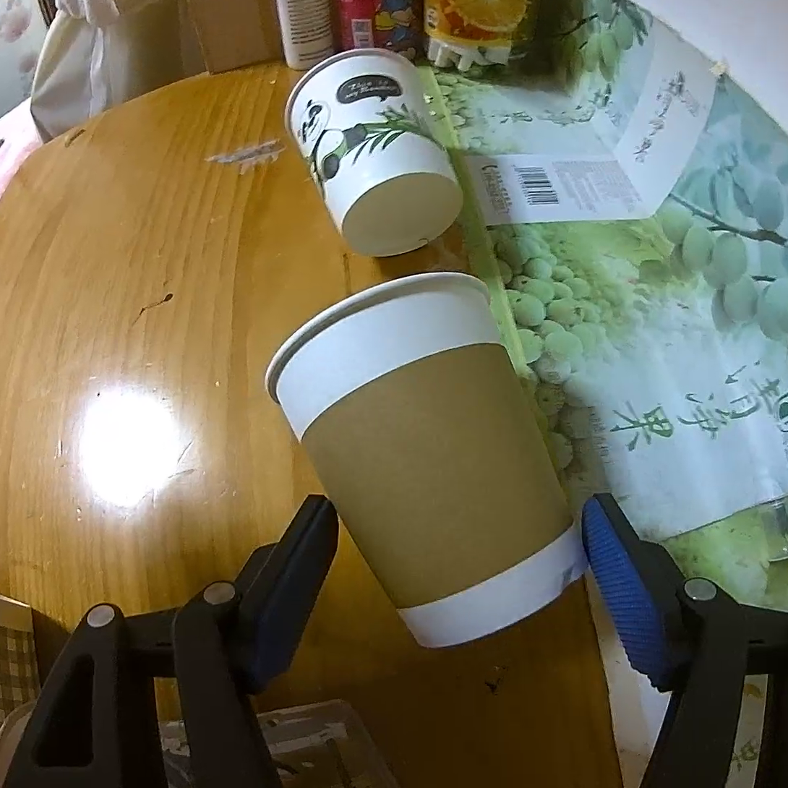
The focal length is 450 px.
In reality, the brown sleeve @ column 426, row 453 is 5.3cm wide.
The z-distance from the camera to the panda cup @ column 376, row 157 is 14.9cm.
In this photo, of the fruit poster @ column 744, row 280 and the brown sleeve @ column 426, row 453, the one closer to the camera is the brown sleeve.
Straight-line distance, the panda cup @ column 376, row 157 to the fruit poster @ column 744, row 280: 15.8cm.
